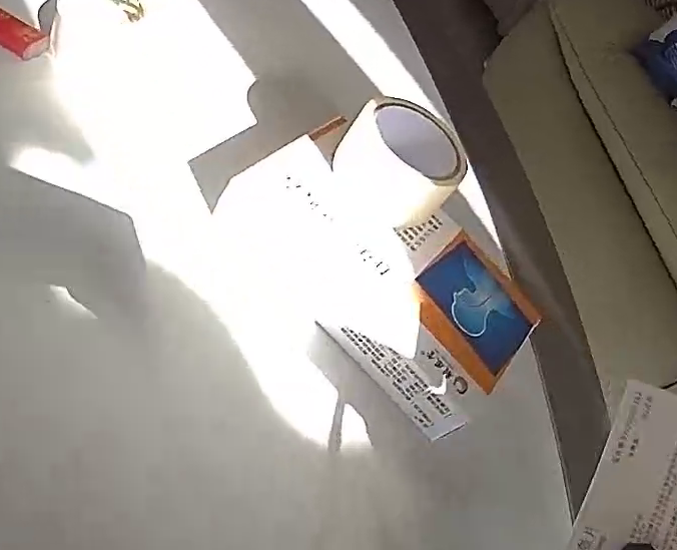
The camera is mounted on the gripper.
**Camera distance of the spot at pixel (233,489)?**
Approximately 19.8 cm.

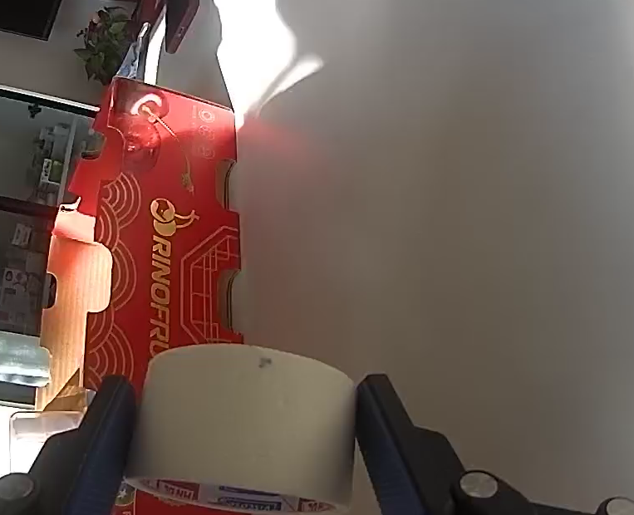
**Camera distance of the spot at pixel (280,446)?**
Approximately 9.1 cm.

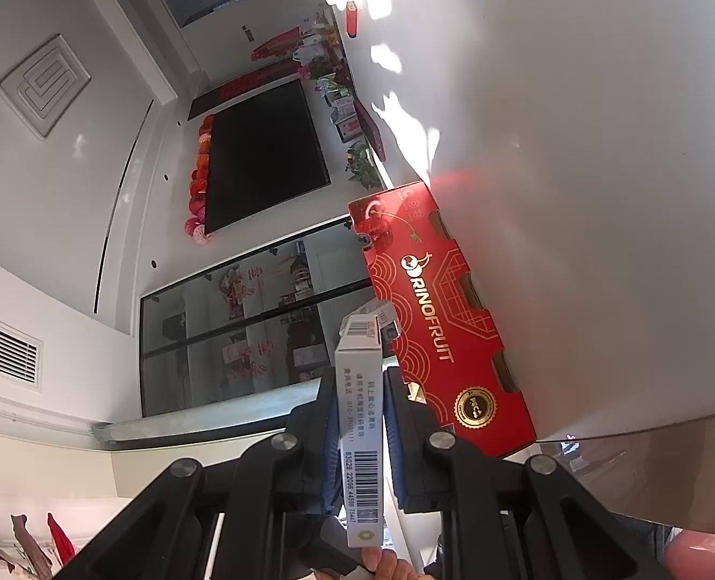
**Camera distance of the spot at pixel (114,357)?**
Approximately 169.9 cm.

